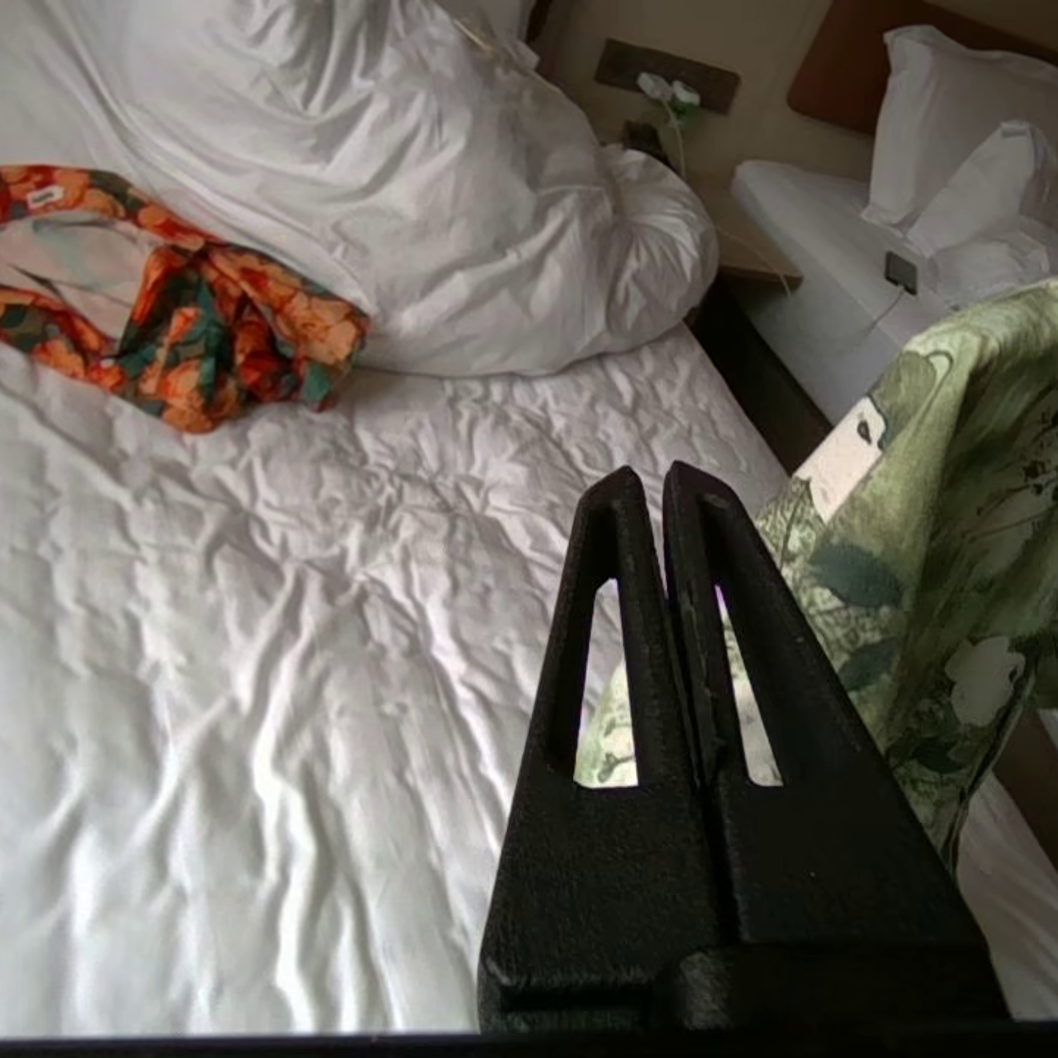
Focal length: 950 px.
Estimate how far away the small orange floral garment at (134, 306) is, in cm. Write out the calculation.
True size ≈ 19.7 cm
Edges: (94, 384), (181, 219)
Size in the image = √((181 - 94)² + (384 - 219)²) = 187 px
Distance = focal length × true size / size in the image = 950 × 19.7 / 187 = 100.1 cm
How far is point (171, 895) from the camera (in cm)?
62.5
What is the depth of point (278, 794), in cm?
70.3
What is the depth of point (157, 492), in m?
0.88
